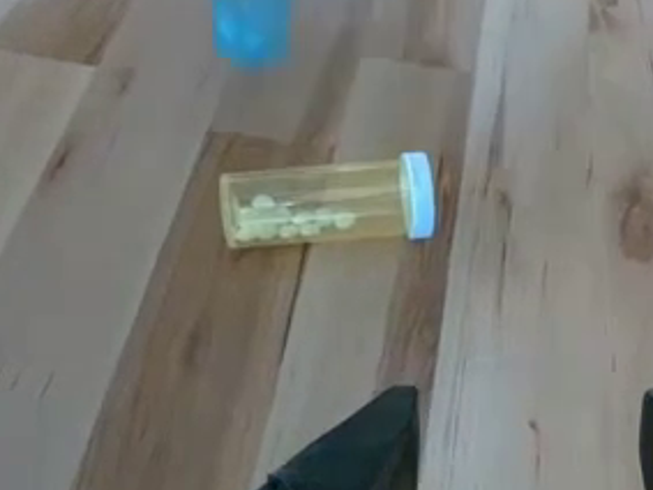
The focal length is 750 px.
- which of the spot at (455, 368) and the spot at (460, 188) does the camera see from farther away
- The spot at (460, 188).
- Depth reading at the yellow bottle at (328, 202)?
- ~24.7 cm.
- Checking: how far is the spot at (178, 347) from the yellow bottle at (328, 202)?
- ~6.4 cm.
- Using depth, how far is the spot at (338, 451) from the spot at (31, 15)?
- ~27.0 cm.
- What's the difference between how far the spot at (31, 15) is and how far the spot at (178, 347) is from the camera?
- ~7.7 cm.
